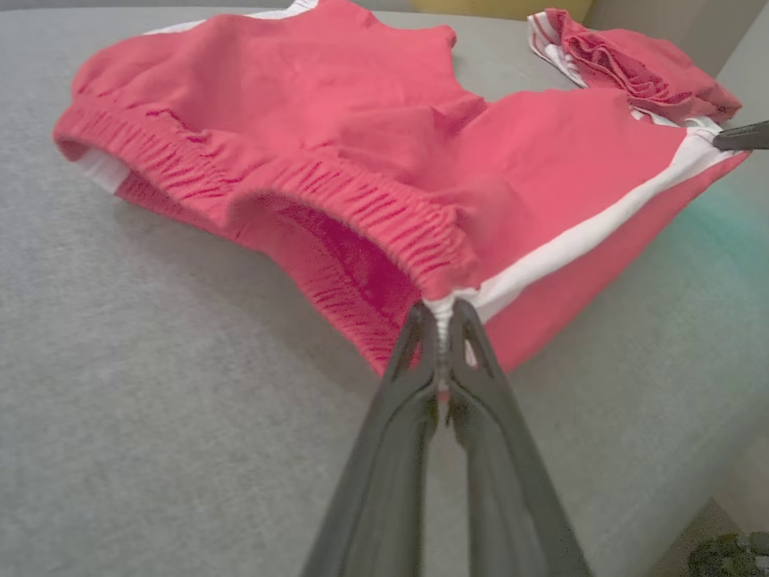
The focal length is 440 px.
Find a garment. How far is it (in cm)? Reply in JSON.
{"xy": [297, 112], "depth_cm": 23.5}
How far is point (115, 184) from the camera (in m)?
0.178
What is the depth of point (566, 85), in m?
0.394
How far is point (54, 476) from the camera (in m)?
0.123
